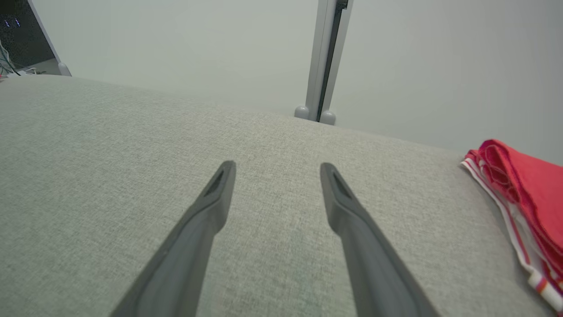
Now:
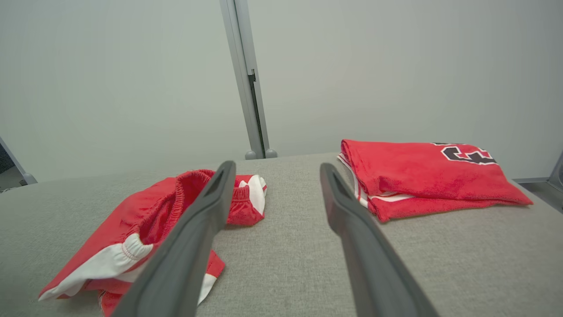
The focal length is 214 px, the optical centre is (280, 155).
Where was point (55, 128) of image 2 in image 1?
[91, 17]
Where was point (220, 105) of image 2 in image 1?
[285, 32]
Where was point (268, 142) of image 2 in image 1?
[330, 103]
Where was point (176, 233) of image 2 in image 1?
on the gripper
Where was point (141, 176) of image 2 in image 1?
[161, 100]
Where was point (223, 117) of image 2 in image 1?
[284, 52]
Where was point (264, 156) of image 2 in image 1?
[318, 117]
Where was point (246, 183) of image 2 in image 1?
hidden
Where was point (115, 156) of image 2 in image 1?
[149, 67]
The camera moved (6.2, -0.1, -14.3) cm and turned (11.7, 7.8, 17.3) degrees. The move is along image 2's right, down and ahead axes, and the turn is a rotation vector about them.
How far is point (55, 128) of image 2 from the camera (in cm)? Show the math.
Match in image 1: (91, 17)
Lens distortion: too large to triangulate
Estimated depth ≈ 72.8 cm
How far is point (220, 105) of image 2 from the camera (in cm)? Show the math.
Match in image 1: (285, 32)
Lens distortion: small
Without the rotation = (285, 32) rotated by (-11.7, -7.8, -17.3) degrees = (229, 91)
Parallax in y = 91 − 105 = -14 px
Pixels from centre = 91 − 155 = -64 px
Depth = (focal length × move down − pixels from centre × move ahead) ÷ parallax = (214 × (-0.1) − (-64) × (-14.3)) ÷ (-14) = (-21.4 − 915.2) ÷ (-14) = -936.6 ÷ (-14) = 66.9 cm
